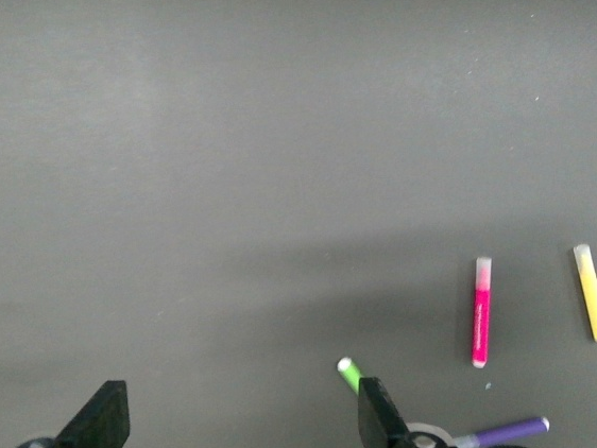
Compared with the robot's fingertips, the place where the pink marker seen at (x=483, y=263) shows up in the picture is higher.
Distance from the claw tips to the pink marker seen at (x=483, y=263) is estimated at 15.7 in.
